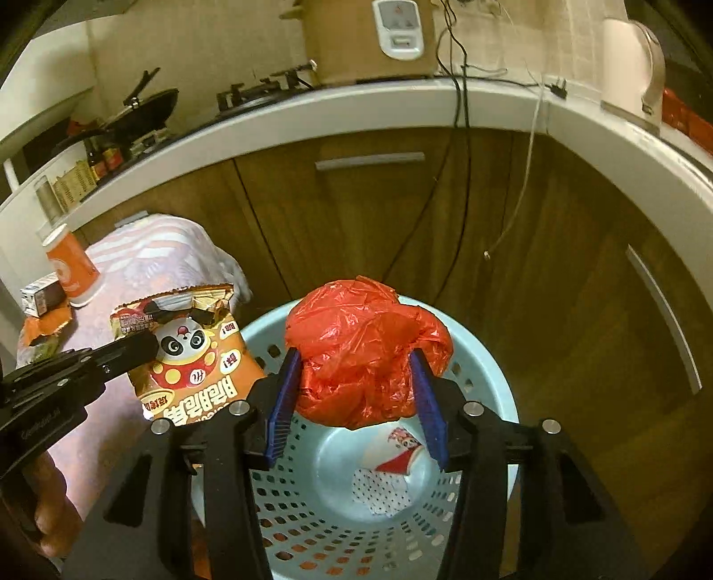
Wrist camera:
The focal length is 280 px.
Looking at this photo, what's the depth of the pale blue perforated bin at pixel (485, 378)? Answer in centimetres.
18.8cm
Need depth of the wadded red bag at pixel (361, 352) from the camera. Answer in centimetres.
10.8cm
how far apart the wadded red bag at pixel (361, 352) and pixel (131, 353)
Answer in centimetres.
12.6cm
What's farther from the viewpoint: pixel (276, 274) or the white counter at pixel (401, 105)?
pixel (276, 274)
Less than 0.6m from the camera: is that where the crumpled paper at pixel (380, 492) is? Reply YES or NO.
YES
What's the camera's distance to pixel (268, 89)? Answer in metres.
0.490m
